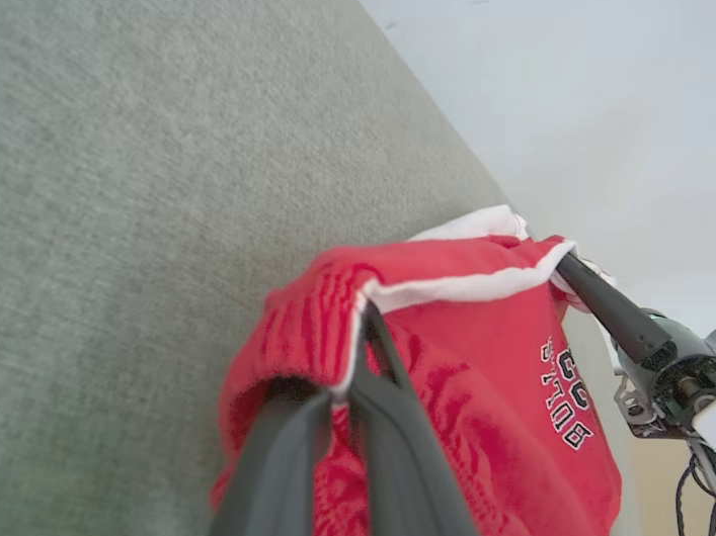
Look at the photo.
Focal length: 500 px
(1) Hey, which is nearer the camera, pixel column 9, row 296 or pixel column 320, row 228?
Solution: Pixel column 9, row 296
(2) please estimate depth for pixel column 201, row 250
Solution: 13.3cm
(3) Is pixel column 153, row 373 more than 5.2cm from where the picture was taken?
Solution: Yep
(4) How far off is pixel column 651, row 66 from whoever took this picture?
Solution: 56.6cm
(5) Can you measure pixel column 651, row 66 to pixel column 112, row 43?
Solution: 61.5cm
